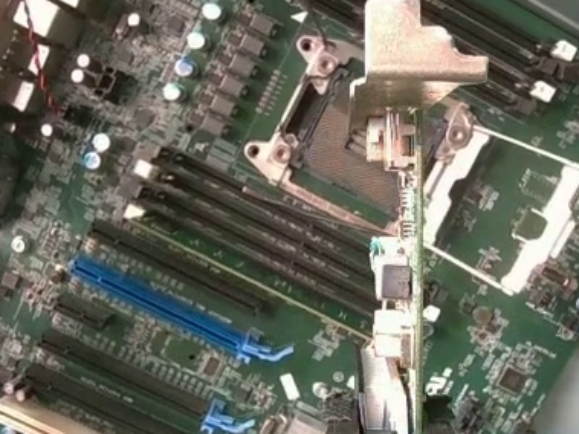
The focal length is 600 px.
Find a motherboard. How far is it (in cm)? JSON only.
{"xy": [173, 307], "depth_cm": 29.3}
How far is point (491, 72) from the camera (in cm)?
28.4
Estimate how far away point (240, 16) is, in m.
0.280
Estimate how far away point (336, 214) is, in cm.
29.4
